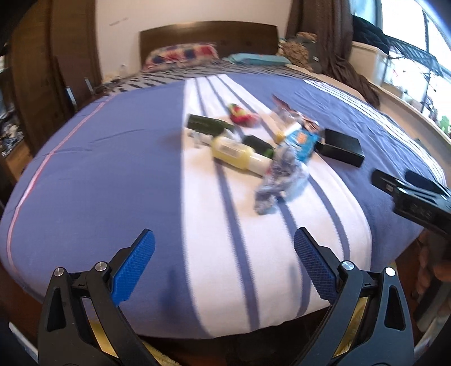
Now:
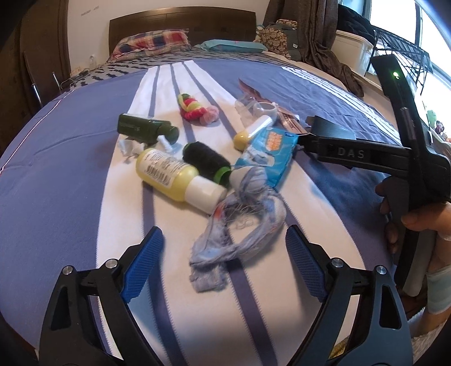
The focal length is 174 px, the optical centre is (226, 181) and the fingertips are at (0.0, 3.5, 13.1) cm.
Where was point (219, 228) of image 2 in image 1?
[271, 179]
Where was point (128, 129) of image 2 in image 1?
[198, 124]
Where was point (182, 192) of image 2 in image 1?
[247, 161]
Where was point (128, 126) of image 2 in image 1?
[197, 123]
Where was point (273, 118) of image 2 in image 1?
[299, 123]
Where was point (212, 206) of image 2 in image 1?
[264, 170]
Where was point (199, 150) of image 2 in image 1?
[253, 139]
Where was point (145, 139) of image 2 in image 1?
[212, 132]
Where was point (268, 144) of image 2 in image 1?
[297, 139]
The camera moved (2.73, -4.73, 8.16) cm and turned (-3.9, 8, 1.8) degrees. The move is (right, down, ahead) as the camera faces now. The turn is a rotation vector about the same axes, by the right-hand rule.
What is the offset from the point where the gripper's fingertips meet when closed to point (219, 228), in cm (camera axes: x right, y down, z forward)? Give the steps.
Match in image 1: (271, 179)
Lens distortion: small
Without the rotation = (271, 179) rotated by (3.9, -8, -1.8) degrees = (246, 166)
Disparity in y = 166 - 228 = -62 px
Pixels from centre = 166 - 181 = -15 px
Depth = (focal length * move down - pixels from centre * move ahead) / disparity = (174 * (-4.73) - (-15) * 8.16) / (-62) = (-823.02 - (-122.4)) / (-62) = -700.62 / (-62) = 11.3 cm
Right of the camera = (x - centre x) * depth / focal length = (219 - 226) * 11.3 / 174 = -0.5 cm
Down from the camera = (y - centre y) * depth / focal length = (228 - 181) * 11.3 / 174 = 3.1 cm
From the fingertips = (right, down, depth) - fingertips = (-0.5, 3.1, 11.3) - (0.0, 3.5, 13.1) = (-0.5, -0.4, -1.8) cm
Between the fingers? yes
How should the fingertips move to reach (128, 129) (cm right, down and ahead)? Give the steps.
Match in image 1: (198, 124)
Lens distortion: too large to triangulate
Estimated depth: about 17.4 cm
Right of the camera: about -11.4 cm
Down from the camera: about -6.2 cm
From the fingertips = (right, down, depth) - fingertips = (-11.4, -6.2, 17.4) - (0.0, 3.5, 13.1) = (-11.4, -9.7, 4.3) cm
Between the fingers? no
